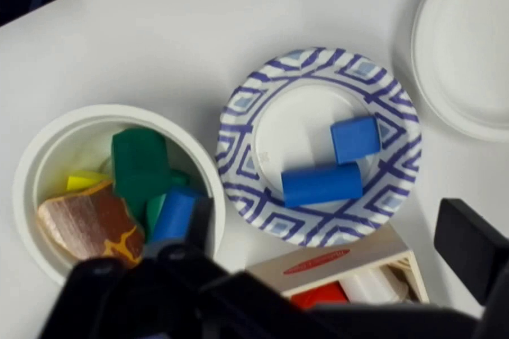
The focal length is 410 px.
**Question:** in this photo, which way does the white bowl at (70, 147) have to slide to end up at the square-faced blue block at (354, 132): right or left?
(a) right
(b) left
**Answer:** a

**Question:** Is the square-faced blue block at (354, 132) too wide for a 2 centimetres grip?
(a) Yes
(b) No
**Answer:** a

